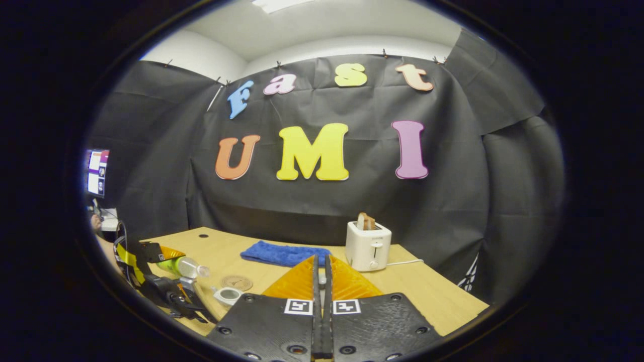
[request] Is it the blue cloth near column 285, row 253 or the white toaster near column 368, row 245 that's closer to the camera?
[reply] the white toaster
